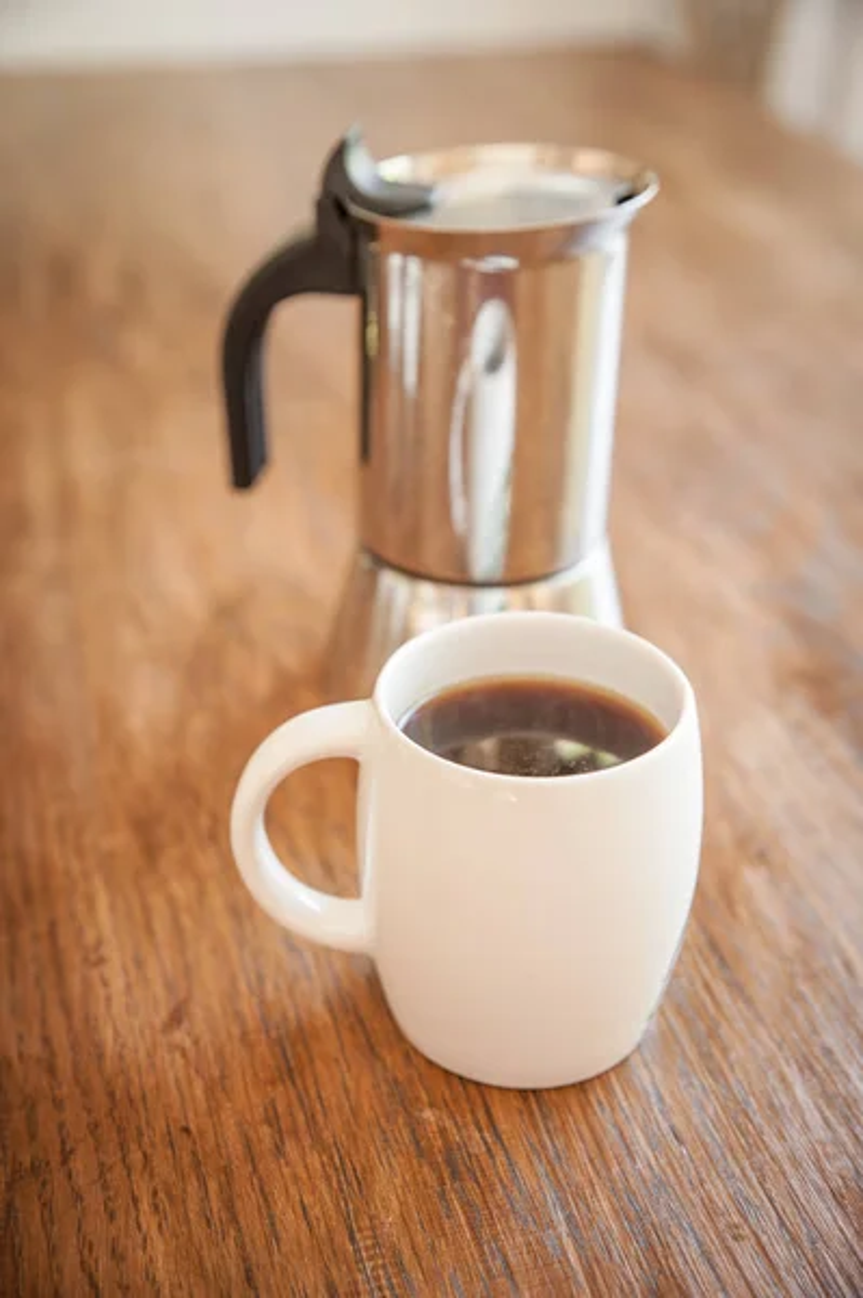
### Quick check: width of the stainless steel moka pot?
A. 0.10 meters B. 0.14 meters
B.

### Tell me how long the black coffee in mug at 533,725 is, end to end.
A. 0.03 meters B. 0.11 meters C. 0.04 meters D. 0.07 meters
D.

### gripper aperture needed for the coffee mug handle?
A. 0.04 meters B. 0.02 meters
A.

### Width across the white mug at 500,855, please.
A. 0.21 meters B. 0.12 meters C. 0.03 meters D. 0.06 meters
B.

### So how long's the mug rim?
A. 0.05 meters B. 0.08 meters
B.

